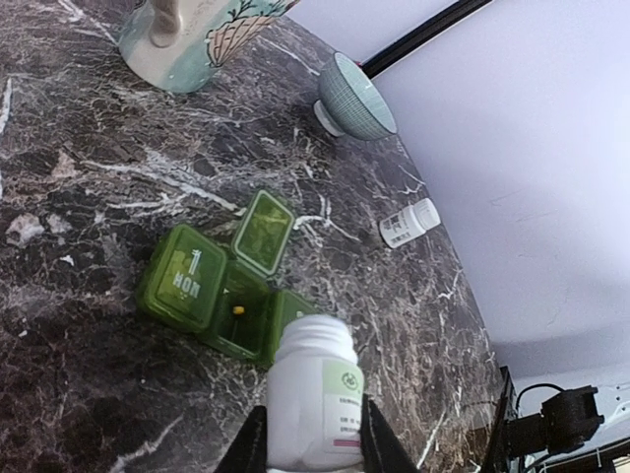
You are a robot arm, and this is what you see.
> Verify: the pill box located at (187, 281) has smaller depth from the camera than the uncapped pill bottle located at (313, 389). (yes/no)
No
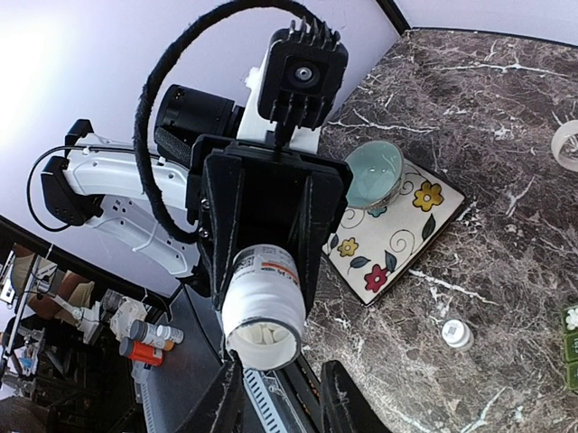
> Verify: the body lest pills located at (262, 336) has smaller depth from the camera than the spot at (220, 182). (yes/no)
Yes
